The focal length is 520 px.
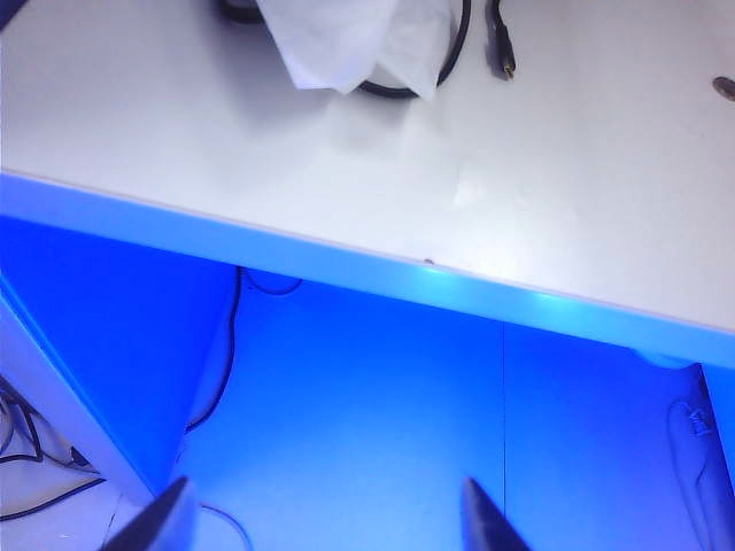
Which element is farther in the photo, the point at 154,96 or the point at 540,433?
the point at 540,433

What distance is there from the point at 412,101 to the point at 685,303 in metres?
0.14

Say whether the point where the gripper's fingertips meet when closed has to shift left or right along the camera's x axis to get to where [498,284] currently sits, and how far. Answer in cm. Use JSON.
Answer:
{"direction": "right", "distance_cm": 5.2}

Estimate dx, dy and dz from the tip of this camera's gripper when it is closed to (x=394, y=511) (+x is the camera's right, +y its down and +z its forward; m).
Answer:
(0.035, 0.317, 0.697)

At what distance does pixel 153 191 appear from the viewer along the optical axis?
0.565ft

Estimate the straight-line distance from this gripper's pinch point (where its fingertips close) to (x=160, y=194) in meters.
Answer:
0.12

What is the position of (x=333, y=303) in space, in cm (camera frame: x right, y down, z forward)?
(-8.0, 4.9, 95.4)

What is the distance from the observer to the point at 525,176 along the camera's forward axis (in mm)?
216

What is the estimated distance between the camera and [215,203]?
0.17 meters

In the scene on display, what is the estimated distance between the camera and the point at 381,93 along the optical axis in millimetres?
219

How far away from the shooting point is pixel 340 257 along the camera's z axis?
18.0 centimetres

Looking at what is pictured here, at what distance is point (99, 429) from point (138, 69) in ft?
1.08

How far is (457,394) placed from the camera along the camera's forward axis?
911 millimetres

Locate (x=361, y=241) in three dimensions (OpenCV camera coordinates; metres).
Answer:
(-0.006, -0.012, 0.181)

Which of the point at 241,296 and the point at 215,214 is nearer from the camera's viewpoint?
the point at 215,214

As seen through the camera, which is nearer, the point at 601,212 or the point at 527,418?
the point at 601,212

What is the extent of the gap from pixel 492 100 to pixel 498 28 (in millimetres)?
50

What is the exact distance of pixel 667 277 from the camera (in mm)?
204

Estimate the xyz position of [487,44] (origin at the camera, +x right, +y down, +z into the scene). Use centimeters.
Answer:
(5.4, -11.5, 25.9)

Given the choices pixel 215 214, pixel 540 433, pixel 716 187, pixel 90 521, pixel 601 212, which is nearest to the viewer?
pixel 215 214

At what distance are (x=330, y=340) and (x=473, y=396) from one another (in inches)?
10.65

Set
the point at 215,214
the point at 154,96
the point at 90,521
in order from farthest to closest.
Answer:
the point at 90,521, the point at 154,96, the point at 215,214

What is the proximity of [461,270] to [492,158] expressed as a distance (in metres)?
0.06

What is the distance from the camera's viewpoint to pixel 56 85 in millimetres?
186

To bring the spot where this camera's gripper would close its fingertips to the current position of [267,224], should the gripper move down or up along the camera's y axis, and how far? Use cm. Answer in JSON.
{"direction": "up", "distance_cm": 5.6}

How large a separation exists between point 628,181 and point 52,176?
0.729 ft

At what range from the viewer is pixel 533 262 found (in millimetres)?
193
